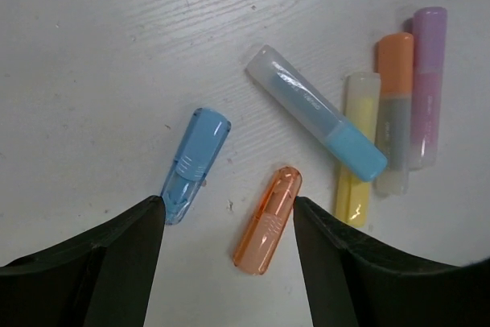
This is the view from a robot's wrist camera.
In this photo, which edge of the lilac pen seen at column 430, row 20 faces toward the translucent orange cap seen at column 257, row 247: left or right?
left
If the arms must not cross, with one working from the image's left and the other from its right, which object goes to the left arm, the translucent orange cap seen at column 257, row 247 or the yellow highlighter pen seen at column 364, row 84?
the translucent orange cap
If the translucent blue highlighter pen seen at column 269, row 68 were moved to the other side of the lilac pen seen at column 430, row 20, which way would it travel in the picture, left or right?
right
Starting your eye at the translucent blue highlighter pen seen at column 269, row 68 in the image and moving it to the yellow highlighter pen seen at column 364, row 84, does your gaze move left or right?
right
